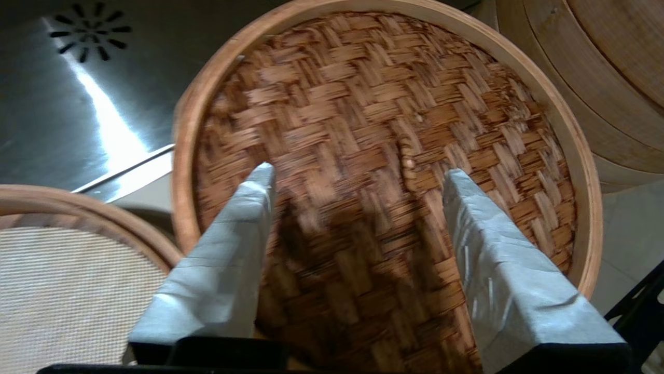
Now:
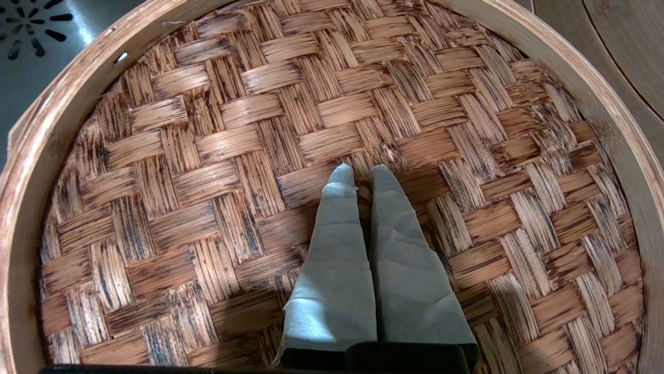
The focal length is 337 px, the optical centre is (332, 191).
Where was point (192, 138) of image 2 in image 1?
[293, 109]
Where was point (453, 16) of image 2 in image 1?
[447, 34]
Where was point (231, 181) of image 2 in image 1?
[323, 134]
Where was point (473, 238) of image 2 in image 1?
[472, 168]
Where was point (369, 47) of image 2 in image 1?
[398, 53]
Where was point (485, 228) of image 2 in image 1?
[479, 163]
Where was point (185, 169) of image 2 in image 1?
[293, 127]
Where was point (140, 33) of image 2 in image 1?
[250, 42]
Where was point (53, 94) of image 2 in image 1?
[202, 80]
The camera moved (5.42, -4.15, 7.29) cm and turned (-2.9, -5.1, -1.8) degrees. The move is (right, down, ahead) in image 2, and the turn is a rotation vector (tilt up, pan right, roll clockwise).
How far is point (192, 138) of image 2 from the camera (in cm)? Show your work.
Same point in image 1: (293, 109)
Lens distortion: small
Corrected for the turn = (293, 109) rotated by (2.9, 5.1, 1.8) degrees = (326, 91)
Parallax in x = 326 - 192 = 134 px
Pixels from centre = 326 - 332 = -6 px
Depth = (focal length * move right - pixels from centre * move ahead) / parallax = (337 * 5.42 - (-6) * 7.29) / 134 = (1826.54 - (-43.74)) / 134 = 1870.28 / 134 = 14.0 cm
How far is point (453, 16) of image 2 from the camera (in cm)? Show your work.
Same point in image 1: (447, 34)
Lens distortion: small
Corrected for the turn = (447, 34) rotated by (2.9, 5.1, 1.8) degrees = (491, 11)
Parallax in x = 491 - 453 = 38 px
Pixels from centre = 491 - 332 = 159 px
Depth = (focal length * move right - pixels from centre * move ahead) / parallax = (337 * 5.42 - 159 * 7.29) / 38 = (1826.54 - 1159.11) / 38 = 667.43 / 38 = 17.6 cm
